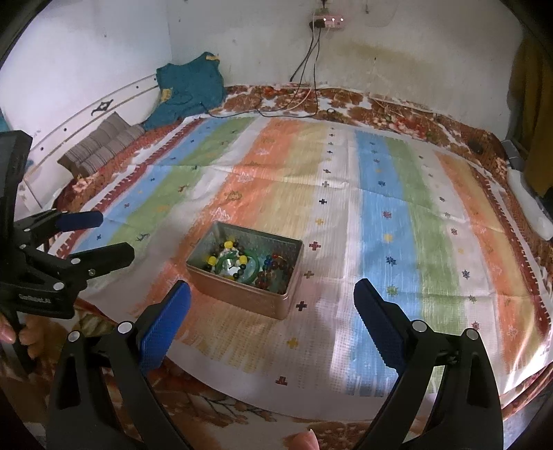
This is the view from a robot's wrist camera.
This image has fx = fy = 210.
Please report the distance between the lens and the surface at (284, 206). Answer in a sentence.

It's about 43.3 cm away.

Quick check: how far is the surface at (193, 254) from the surface at (284, 206)? Tell me briefly.

Roughly 21.7 cm.

How far is the surface at (283, 239) from where the picture was taken? Tell me briefly.

Estimated at 29.8 cm.

Can you tell how far the surface at (361, 246) is from the camera? Tell me briefly.

Around 35.6 cm.

Which sits closer to the camera, the surface at (193, 254) or the surface at (218, 69), in this frame? Tell me briefly.

The surface at (193, 254), by the look of it.

Could you tell me how far apart the surface at (361, 246) and the surface at (307, 158) really are? Answer in a sentence.

I'd say 30.5 cm.

